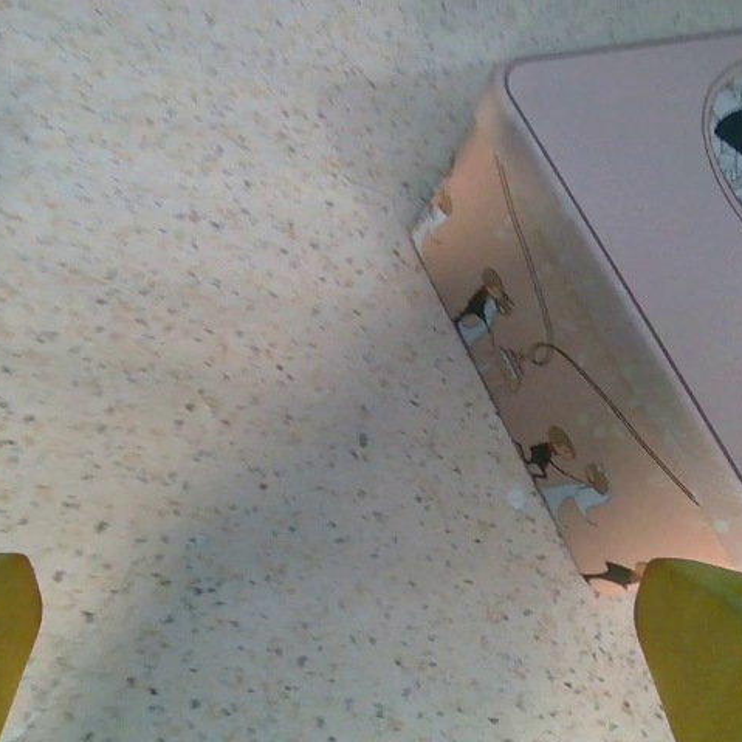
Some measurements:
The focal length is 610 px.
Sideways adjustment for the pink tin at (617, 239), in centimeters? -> right: 8.1cm
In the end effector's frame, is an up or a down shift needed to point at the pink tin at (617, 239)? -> up
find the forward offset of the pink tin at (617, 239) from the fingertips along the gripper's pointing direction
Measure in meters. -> about 0.107m
